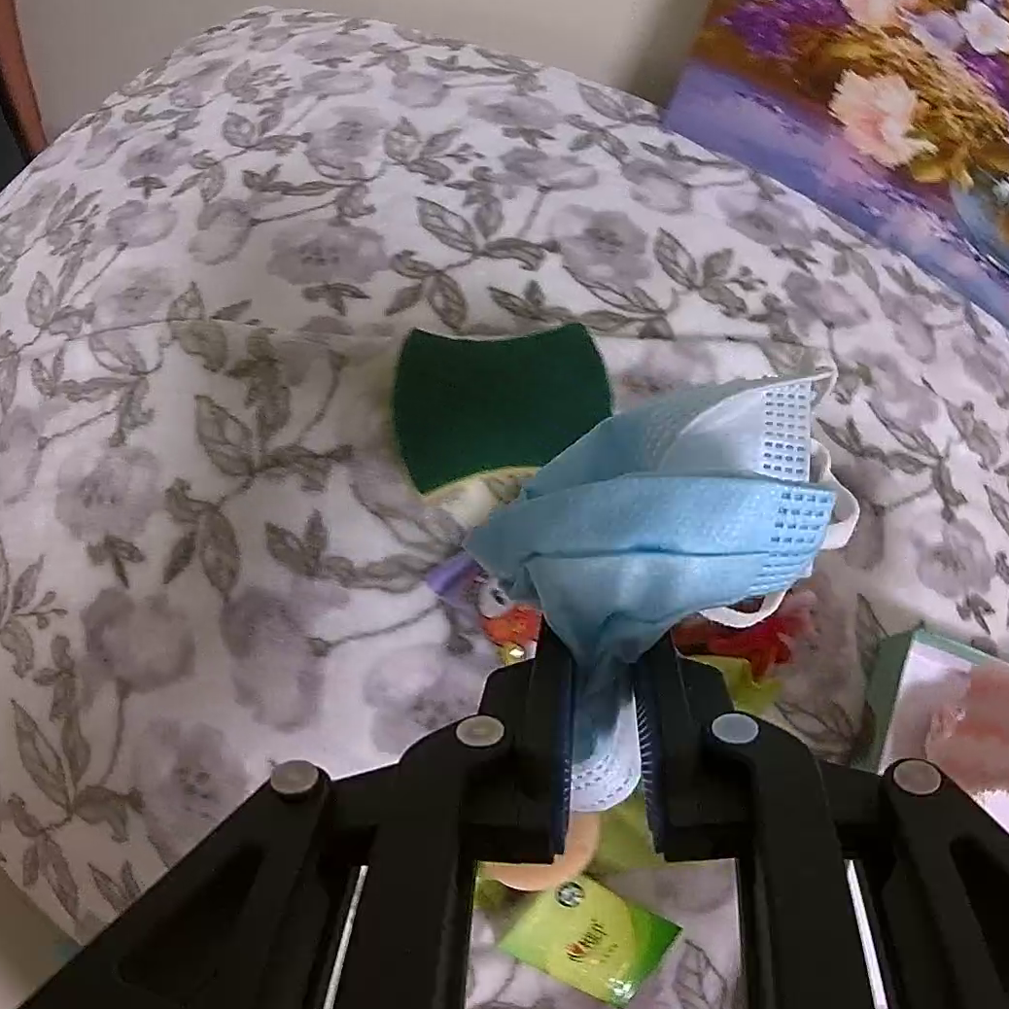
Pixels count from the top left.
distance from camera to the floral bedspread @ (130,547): 22.4 cm.
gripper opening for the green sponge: 6.1 cm.
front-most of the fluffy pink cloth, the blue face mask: The blue face mask.
